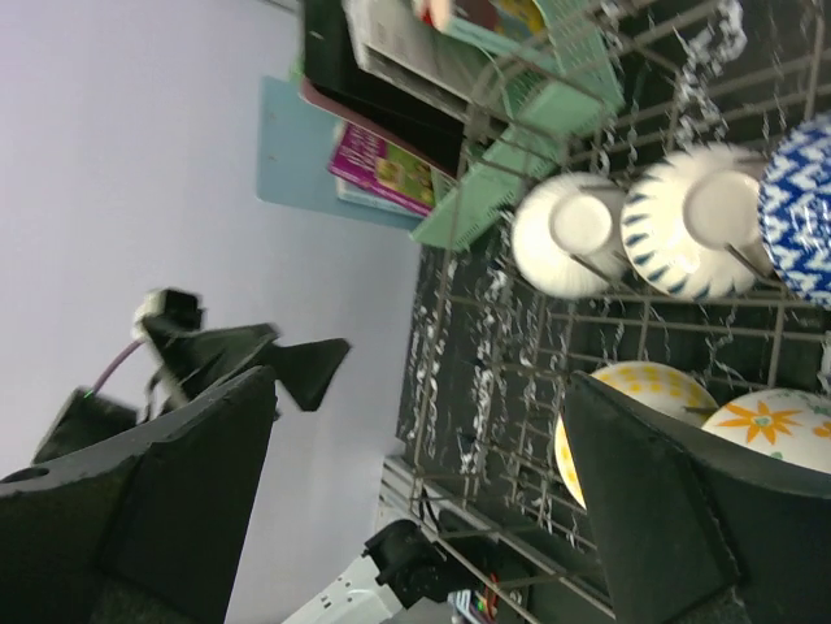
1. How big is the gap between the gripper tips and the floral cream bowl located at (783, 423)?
0.229 meters
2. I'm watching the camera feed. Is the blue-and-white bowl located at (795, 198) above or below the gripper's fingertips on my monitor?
above
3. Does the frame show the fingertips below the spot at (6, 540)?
no
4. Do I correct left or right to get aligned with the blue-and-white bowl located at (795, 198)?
right
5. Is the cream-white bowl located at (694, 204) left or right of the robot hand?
right
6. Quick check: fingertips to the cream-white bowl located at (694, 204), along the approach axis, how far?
0.188 meters
